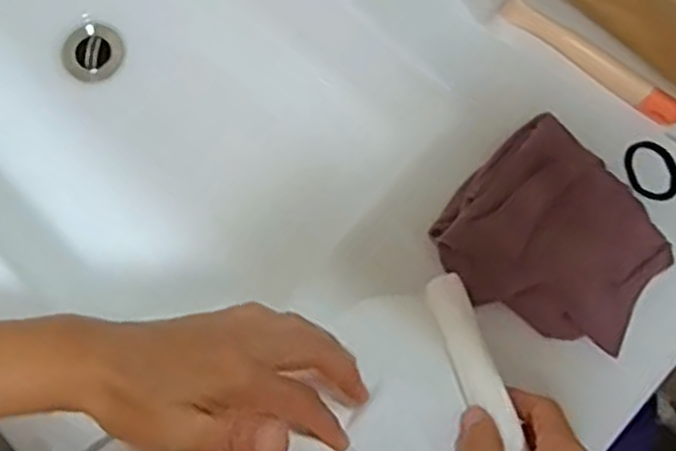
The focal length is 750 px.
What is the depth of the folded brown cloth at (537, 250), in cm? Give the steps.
Edge pixels: (461, 184), (622, 345)
Physical size ~ 15.7 cm
Size in the image = sqrt((622 - 461)**2 + (345 - 184)**2) = 228 px
Distance from the camera = focal length * physical size / size in the image = 750 * 15.7 / 228 = 51.6 cm
